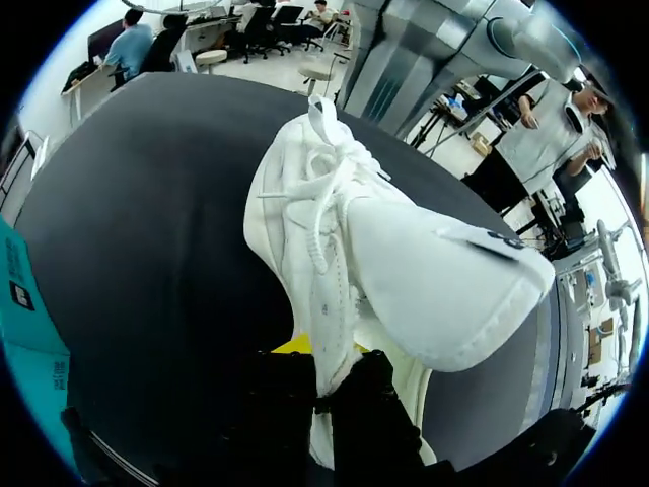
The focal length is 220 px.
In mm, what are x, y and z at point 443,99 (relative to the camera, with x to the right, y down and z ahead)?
(687, -844, 849)

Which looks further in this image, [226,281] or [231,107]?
[231,107]

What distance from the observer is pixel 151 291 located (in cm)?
18.0

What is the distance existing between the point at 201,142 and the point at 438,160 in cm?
231.8

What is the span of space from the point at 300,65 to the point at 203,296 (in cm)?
199.0

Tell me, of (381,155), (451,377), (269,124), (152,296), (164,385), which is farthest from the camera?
(381,155)

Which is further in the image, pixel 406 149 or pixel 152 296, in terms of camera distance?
pixel 406 149

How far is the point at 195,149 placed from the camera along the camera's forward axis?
27.2cm

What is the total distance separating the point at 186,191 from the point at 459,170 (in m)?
2.645

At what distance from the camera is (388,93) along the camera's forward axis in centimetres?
54.4

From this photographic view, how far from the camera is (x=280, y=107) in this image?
37.0 centimetres

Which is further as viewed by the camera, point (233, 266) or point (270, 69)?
point (270, 69)

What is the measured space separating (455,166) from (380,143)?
2.285 metres

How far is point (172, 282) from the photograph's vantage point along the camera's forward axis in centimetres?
19.3

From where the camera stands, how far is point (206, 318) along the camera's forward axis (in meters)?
0.190

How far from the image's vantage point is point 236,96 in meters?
0.358

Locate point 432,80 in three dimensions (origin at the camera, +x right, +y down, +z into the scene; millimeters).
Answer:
(369, -565, 480)

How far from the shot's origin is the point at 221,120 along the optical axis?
1.033 ft

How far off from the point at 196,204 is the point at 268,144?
15.4cm

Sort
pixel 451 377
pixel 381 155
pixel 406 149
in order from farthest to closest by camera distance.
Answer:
pixel 406 149 > pixel 381 155 > pixel 451 377

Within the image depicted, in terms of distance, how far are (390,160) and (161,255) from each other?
0.410 m

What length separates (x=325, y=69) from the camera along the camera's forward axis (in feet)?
4.411

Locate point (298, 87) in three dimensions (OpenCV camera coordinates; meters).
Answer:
(-0.265, -1.785, 1.874)
